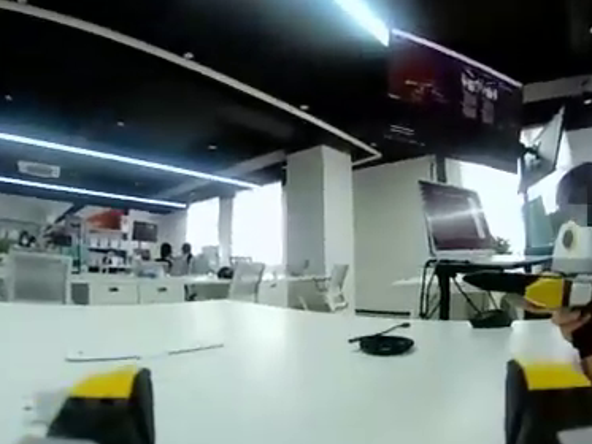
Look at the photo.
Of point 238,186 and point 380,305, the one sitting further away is point 238,186.
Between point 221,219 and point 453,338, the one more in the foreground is point 453,338.
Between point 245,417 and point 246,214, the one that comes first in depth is point 245,417.
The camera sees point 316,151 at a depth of 4.93 m.
